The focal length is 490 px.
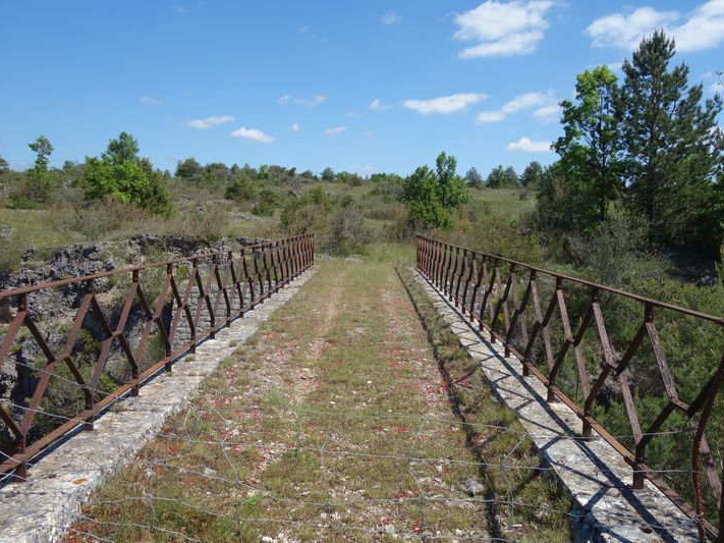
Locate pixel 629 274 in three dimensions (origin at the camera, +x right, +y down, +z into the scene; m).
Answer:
(9.51, 0.11, 17.37)

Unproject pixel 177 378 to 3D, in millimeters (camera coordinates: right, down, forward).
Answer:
(-1737, 1009, 4680)

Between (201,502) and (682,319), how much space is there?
382 inches

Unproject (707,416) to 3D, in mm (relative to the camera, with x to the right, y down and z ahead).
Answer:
(1570, 658, 2220)

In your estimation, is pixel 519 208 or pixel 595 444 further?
pixel 519 208

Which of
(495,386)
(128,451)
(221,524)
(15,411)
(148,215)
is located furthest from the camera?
(148,215)

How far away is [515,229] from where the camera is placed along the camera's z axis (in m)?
20.7

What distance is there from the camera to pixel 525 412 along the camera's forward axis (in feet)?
12.9

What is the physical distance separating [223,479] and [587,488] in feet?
6.92

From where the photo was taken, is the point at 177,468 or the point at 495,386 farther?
the point at 495,386

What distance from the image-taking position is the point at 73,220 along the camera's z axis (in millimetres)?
19854

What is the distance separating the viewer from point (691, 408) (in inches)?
93.6

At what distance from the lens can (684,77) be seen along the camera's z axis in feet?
81.9

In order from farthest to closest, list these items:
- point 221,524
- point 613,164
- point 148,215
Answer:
1. point 613,164
2. point 148,215
3. point 221,524

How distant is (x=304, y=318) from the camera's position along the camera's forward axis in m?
8.23

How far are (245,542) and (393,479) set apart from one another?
1106mm

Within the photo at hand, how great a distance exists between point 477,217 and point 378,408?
1124 inches

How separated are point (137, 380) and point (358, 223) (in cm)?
1959

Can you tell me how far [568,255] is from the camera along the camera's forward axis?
2625 centimetres

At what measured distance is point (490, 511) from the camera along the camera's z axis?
9.54 ft

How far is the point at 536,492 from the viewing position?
294cm

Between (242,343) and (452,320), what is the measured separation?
10.9ft

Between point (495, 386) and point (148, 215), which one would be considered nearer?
point (495, 386)
